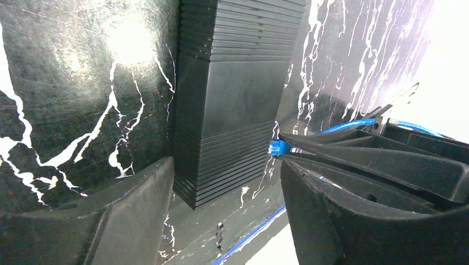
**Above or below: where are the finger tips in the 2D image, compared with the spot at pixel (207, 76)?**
below

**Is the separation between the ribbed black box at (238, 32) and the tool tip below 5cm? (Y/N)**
N

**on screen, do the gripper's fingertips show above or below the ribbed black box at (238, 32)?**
below

